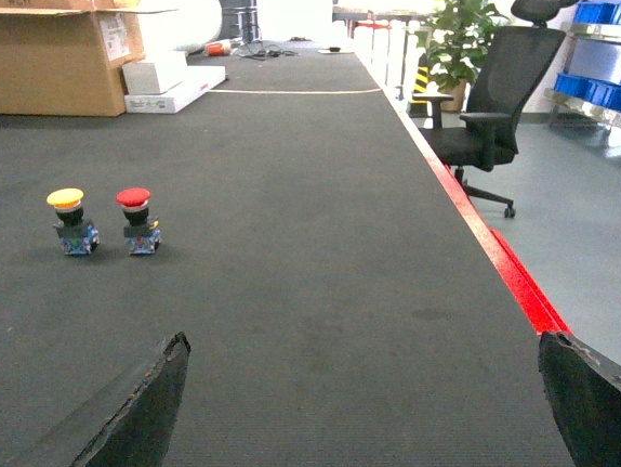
Q1. quick check: point x=468, y=223 or point x=590, y=457 closer to cam? Tell me briefly.
A1. Point x=590, y=457 is closest.

Q2. Say the depth of point x=303, y=452. Answer in mm. Tell me briefly.
A2. The depth is 313 millimetres.

Q3. depth of point x=134, y=335
Answer in mm. Tell me briefly.
A3. Depth: 420 millimetres.

Q4. How far from the camera would you say point x=135, y=280 is, in mm? Tell me briefly.
A4. Its depth is about 501 millimetres.

Q5. Which is nearer to the camera, would you say: point x=353, y=417 or point x=45, y=311? Tell me briefly.
A5. I'd say point x=353, y=417.

Q6. Point x=303, y=452 to point x=45, y=311, how far, in mm? Tell me briefly.
A6. approx 312 millimetres

